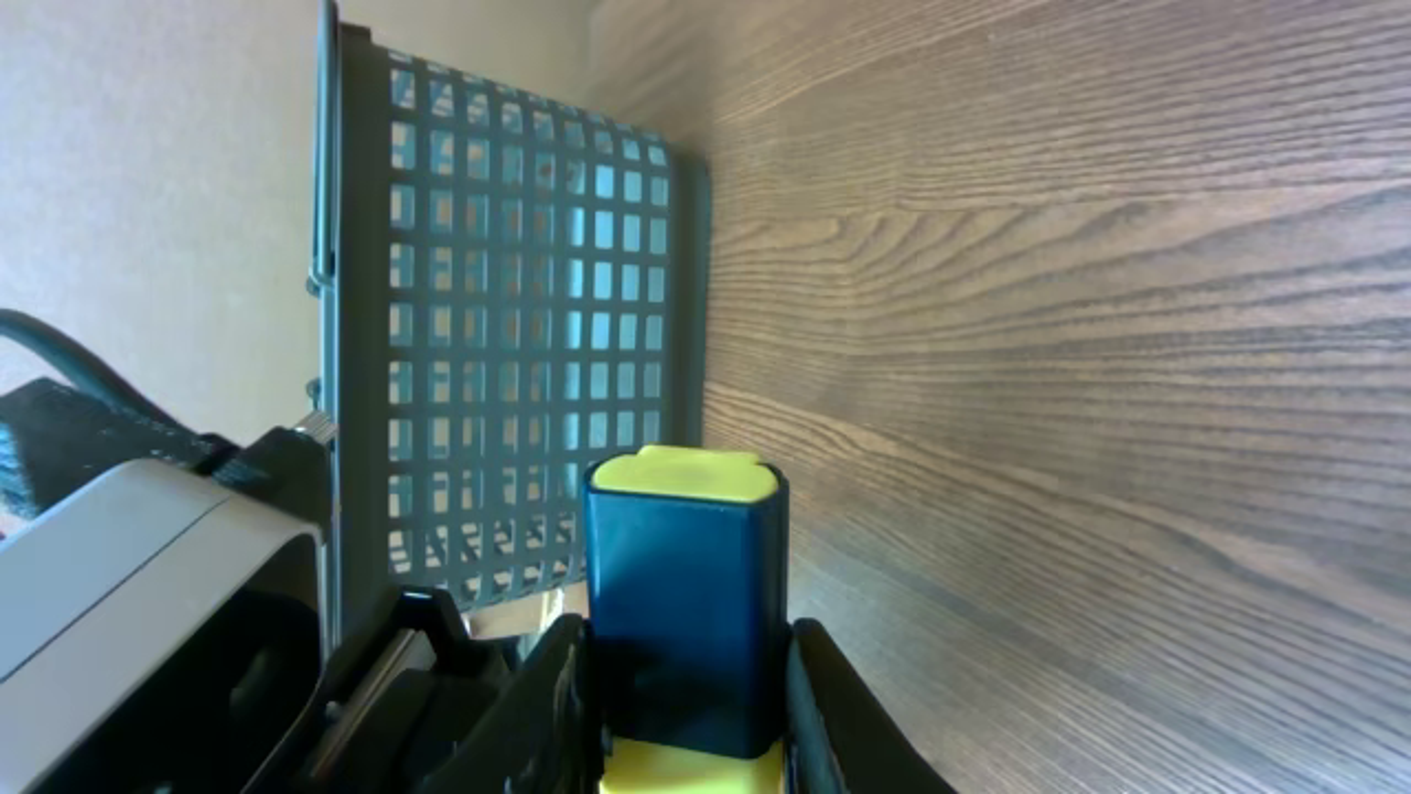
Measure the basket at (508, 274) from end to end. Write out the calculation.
Physical span ≈ 34.6 cm
Opposite edges: (496, 600), (516, 91)
Span in the image = √((516 − 496)² + (600 − 91)²) = 509 px
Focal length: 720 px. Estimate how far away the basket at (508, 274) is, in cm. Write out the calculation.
Distance = focal length × physical span / span in the image = 720 × 34.6 / 509 = 48.9 cm
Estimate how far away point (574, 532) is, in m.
0.520
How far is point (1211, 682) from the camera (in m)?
0.261
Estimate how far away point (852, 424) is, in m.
0.430
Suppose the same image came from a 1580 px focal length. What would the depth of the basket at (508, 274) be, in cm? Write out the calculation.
Distance = focal length × physical span / span in the image = 1580 × 34.6 / 509 = 107.4 cm
